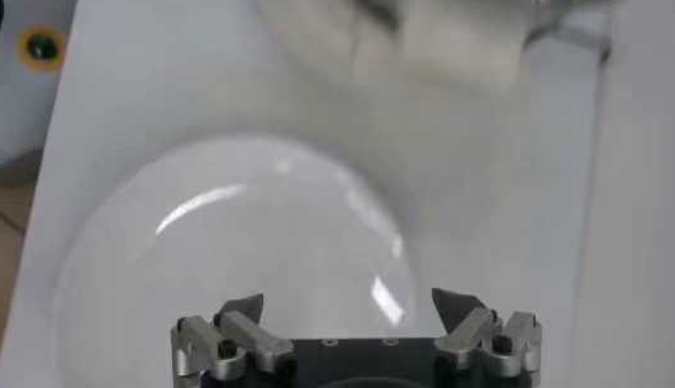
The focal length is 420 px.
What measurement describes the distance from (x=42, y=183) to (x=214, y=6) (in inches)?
8.45

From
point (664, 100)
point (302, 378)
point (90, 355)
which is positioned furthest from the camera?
point (664, 100)

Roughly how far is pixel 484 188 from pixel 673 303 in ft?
0.718

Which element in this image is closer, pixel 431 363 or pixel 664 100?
pixel 431 363

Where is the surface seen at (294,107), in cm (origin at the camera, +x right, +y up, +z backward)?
(-4.2, 8.4, -40.9)

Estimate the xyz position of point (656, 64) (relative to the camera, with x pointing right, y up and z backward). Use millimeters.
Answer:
(375, 152, -496)

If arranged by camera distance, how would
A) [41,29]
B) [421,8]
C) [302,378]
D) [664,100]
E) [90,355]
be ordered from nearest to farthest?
[302,378] < [421,8] < [90,355] < [664,100] < [41,29]

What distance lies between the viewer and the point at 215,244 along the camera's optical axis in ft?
1.217

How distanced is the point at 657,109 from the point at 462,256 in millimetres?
283

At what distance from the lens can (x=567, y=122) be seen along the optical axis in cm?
52.5

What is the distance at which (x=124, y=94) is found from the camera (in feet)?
1.176

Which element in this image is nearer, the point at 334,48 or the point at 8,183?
the point at 334,48

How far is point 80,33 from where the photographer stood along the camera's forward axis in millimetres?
349

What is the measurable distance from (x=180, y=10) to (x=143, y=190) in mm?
168

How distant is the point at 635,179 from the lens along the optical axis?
1.603 ft

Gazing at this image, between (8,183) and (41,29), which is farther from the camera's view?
(8,183)

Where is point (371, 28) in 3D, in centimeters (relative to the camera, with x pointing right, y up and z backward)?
(2.2, 11.0, -28.0)

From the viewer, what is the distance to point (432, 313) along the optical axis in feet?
1.466

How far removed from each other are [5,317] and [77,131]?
0.846m

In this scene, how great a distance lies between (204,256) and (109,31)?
0.211 metres

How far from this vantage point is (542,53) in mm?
516

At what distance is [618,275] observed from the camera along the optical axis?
0.481 m

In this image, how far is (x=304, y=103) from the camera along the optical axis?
41.2 centimetres
